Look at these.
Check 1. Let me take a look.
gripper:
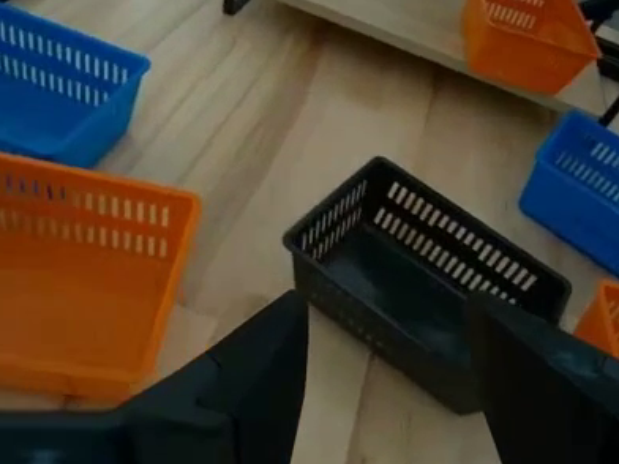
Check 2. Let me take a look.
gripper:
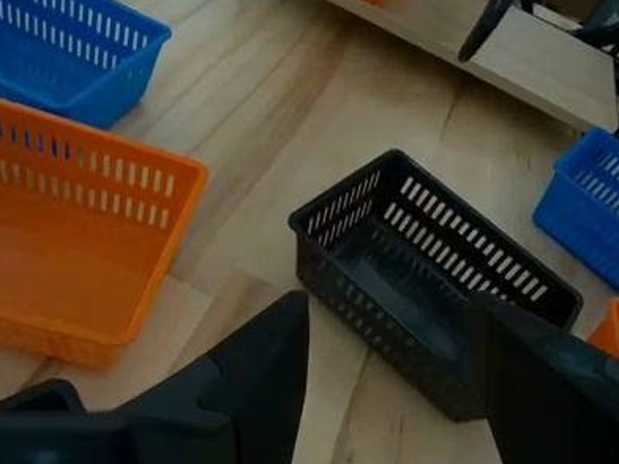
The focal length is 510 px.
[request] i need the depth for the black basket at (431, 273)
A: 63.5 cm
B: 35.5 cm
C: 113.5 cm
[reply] B
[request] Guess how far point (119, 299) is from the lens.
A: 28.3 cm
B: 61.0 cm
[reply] A
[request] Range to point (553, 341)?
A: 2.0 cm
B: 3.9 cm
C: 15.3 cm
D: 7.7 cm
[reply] D
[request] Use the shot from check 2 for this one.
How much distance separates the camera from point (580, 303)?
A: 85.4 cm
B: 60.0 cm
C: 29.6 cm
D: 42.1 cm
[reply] C
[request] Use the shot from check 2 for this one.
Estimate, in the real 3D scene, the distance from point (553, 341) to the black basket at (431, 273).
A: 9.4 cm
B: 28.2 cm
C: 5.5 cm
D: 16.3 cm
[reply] B
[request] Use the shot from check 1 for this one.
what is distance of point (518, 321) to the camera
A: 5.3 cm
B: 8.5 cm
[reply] B
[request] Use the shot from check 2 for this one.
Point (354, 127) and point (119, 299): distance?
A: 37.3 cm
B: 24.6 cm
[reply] B
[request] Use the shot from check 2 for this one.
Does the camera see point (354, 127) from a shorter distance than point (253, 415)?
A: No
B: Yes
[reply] A
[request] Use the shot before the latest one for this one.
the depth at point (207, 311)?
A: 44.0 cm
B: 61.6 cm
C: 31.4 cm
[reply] C
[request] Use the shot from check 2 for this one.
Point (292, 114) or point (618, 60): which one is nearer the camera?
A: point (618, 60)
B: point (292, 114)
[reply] B
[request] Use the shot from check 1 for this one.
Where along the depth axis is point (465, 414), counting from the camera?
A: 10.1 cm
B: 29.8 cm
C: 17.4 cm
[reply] B
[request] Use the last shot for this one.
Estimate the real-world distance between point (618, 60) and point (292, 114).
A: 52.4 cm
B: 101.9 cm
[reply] A
